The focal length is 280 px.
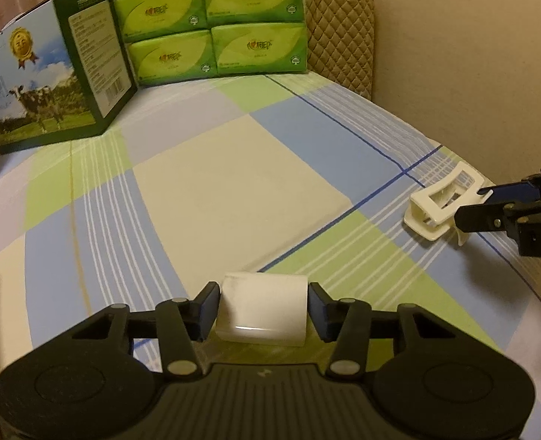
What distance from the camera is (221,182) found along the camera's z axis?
24.3 centimetres

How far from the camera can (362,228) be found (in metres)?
0.21

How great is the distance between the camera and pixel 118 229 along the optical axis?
0.21 m

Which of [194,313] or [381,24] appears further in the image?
[381,24]

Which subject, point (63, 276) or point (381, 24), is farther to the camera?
point (381, 24)

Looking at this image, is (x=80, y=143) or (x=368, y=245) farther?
(x=80, y=143)

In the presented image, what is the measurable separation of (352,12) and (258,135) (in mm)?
539

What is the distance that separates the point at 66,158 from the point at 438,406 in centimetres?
40.2

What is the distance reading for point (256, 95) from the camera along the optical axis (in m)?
0.34

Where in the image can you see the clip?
[445, 205]

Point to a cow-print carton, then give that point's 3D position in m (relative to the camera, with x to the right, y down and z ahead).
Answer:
[47,77], at (-0.269, -0.174, 0.222)

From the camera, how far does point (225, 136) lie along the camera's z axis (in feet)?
0.93

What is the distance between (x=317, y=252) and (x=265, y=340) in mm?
81

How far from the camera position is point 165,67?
13.86 inches

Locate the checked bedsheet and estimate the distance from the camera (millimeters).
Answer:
(234, 192), 235 millimeters

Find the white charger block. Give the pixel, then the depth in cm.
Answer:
(262, 314), 14.1 cm

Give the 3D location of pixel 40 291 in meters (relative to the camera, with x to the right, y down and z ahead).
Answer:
(-0.199, 0.062, 0.175)

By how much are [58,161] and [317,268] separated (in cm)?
33.8

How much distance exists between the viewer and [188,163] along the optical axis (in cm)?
26.1

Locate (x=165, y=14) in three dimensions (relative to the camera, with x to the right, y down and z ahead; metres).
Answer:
(-0.142, -0.282, 0.284)

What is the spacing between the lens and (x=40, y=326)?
0.511ft
